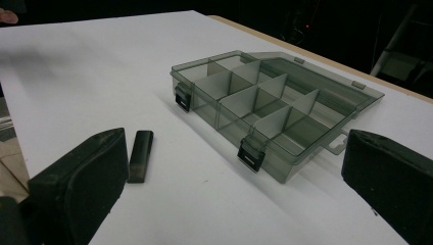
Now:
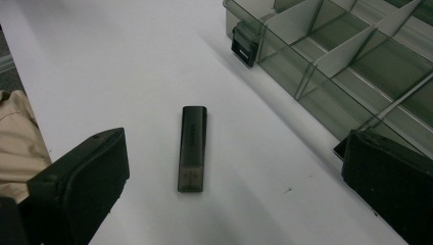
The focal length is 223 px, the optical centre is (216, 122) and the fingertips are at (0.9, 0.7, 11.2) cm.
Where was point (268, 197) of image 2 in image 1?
[191, 185]
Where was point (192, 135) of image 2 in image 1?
[141, 147]
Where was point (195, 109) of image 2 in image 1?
[145, 132]
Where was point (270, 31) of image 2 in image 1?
[197, 87]
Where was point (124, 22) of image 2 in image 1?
[98, 84]
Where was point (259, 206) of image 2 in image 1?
[185, 191]
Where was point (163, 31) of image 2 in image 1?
[128, 90]
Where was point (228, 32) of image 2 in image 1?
[173, 91]
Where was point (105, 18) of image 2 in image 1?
[84, 81]
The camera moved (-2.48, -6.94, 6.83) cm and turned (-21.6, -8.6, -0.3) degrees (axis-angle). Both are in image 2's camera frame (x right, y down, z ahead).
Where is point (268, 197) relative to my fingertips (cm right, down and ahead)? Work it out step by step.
In image 1: (191, 185)
Lens distortion: small
With the camera's turn undone = (191, 185) rotated by (21.6, 8.6, 0.3) degrees = (225, 99)
Disparity in y = 99 − 197 = -98 px
Pixels from centre = 99 − 122 = -23 px
Depth = (focal length × move down − pixels from centre × move ahead) / disparity = (223 × (-6.94) − (-23) × 6.83) / (-98) = (-1547.62 − (-157.09)) / (-98) = -1390.53 / (-98) = 14.2 cm
Right of the camera = (x − centre x) × depth / focal length = (268 − 216) × 14.2 / 223 = 3.3 cm
Down from the camera = (y − centre y) × depth / focal length = (197 − 122) × 14.2 / 223 = 4.8 cm
Offset = (right, down, depth) − fingertips = (3.3, 4.8, 14.2) − (0.9, 0.7, 11.2) = (2.4, 4.1, 3.0) cm
Would closing now pinch that exact spot? no
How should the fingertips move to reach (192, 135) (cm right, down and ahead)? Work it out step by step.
In image 1: (141, 147)
Lens distortion: small
With the camera's turn undone = (141, 147) rotated by (21.6, 8.6, 0.3) degrees = (176, 62)
Disparity in y = 62 − 135 = -73 px
Pixels from centre = 62 − 122 = -60 px
Depth = (focal length × move down − pixels from centre × move ahead) / disparity = (223 × (-6.94) − (-60) × 6.83) / (-73) = (-1547.62 − (-409.8)) / (-73) = -1137.82 / (-73) = 15.6 cm
Right of the camera = (x − centre x) × depth / focal length = (192 − 216) × 15.6 / 223 = -1.7 cm
Down from the camera = (y − centre y) × depth / focal length = (135 − 122) × 15.6 / 223 = 0.9 cm
Offset = (right, down, depth) − fingertips = (-1.7, 0.9, 15.6) − (0.9, 0.7, 11.2) = (-2.6, 0.2, 4.4) cm
Would closing now pinch that exact spot? no
